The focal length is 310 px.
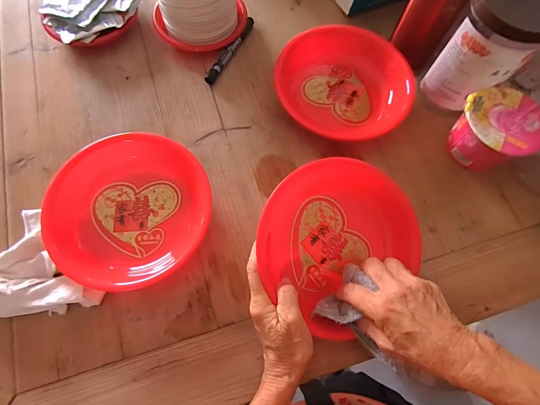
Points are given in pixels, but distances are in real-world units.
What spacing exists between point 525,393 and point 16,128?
2.086ft

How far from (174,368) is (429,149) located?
428mm

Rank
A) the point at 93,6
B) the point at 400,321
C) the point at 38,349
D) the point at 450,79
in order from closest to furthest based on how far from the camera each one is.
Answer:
the point at 400,321 < the point at 38,349 < the point at 450,79 < the point at 93,6

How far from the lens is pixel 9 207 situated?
39.5 centimetres

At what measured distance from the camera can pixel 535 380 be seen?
24.5cm

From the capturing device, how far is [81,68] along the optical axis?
46.4 cm

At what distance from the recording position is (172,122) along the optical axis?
44.4cm

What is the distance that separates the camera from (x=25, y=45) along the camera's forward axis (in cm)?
48.0

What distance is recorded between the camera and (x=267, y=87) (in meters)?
0.469

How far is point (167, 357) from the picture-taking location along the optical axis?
0.348m

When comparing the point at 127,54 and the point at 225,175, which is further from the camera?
the point at 127,54

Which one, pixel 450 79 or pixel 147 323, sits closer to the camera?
pixel 147 323

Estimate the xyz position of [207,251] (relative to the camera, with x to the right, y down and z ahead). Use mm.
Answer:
(-78, 61, 387)

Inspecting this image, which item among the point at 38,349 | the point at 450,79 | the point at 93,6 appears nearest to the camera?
the point at 38,349

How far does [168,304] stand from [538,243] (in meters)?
0.471

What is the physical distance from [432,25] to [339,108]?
6.27 inches

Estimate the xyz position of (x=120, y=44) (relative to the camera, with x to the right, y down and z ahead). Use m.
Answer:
(-0.237, -0.249, 0.483)

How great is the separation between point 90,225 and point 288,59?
0.338 metres

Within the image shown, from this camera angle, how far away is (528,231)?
1.349ft

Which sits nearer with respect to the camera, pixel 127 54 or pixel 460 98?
pixel 460 98

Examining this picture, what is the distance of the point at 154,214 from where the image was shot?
394 millimetres

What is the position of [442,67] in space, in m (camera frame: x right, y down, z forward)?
(0.228, -0.178, 0.413)

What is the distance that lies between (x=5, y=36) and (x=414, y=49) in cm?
63.5
